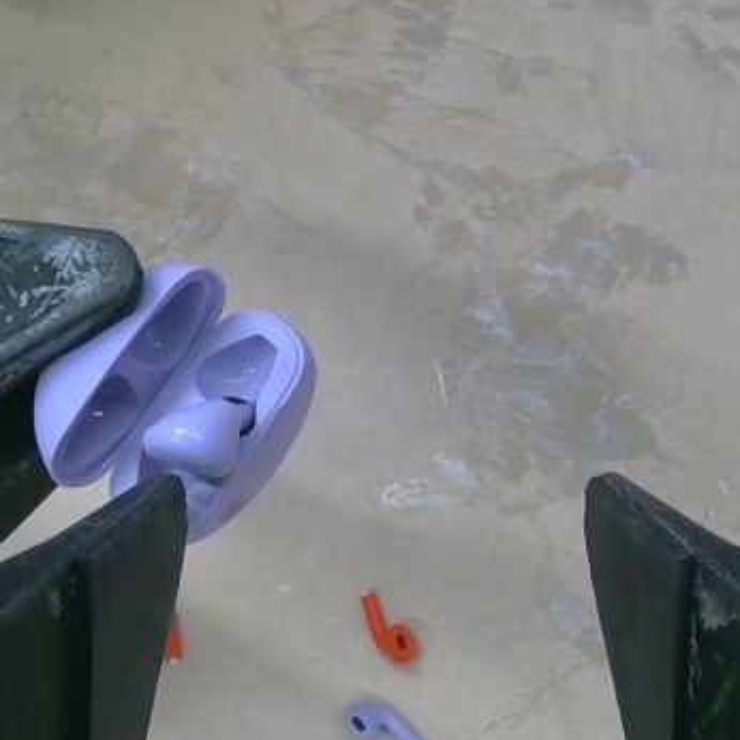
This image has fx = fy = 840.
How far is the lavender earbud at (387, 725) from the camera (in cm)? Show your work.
Physical size ~ 3.0 cm
Endpoints: (348, 712), (422, 738)
Size in the image = sqrt((422 - 348)**2 + (738 - 712)**2) = 78 px
Depth = focal length * physical size / size in the image = 840 * 3.0 / 78 = 32.3 cm
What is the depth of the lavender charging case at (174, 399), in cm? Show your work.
Physical size ~ 4.0 cm
Endpoints: (111, 487), (238, 312)
Size in the image = sqrt((238 - 111)**2 + (487 - 312)**2) = 216 px
Depth = focal length * physical size / size in the image = 840 * 4.0 / 216 = 15.6 cm
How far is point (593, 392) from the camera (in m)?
0.360
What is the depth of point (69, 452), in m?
0.148
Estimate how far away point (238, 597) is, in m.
0.349
